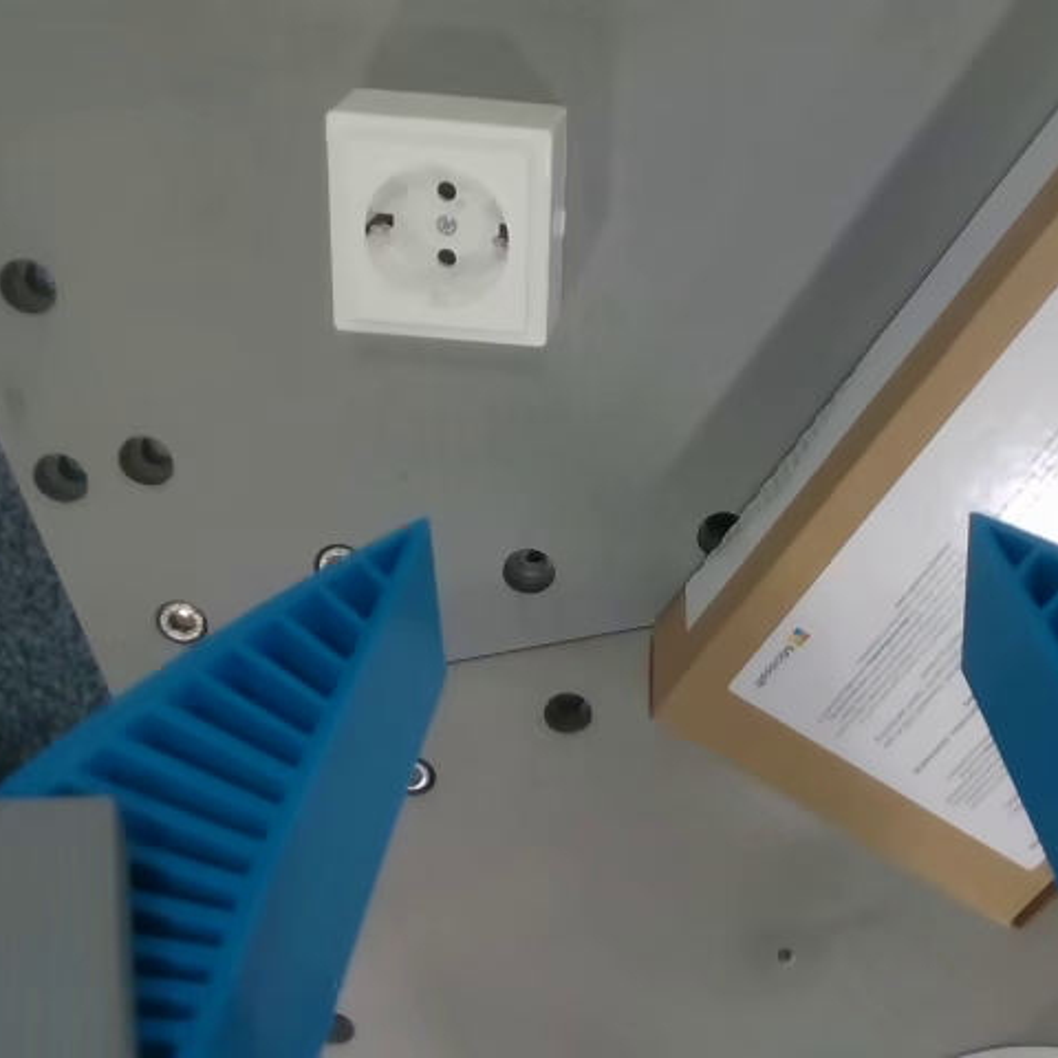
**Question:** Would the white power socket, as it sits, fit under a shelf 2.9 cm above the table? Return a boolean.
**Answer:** False

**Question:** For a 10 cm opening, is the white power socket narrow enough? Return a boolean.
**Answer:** True

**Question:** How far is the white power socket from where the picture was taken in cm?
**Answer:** 39.0

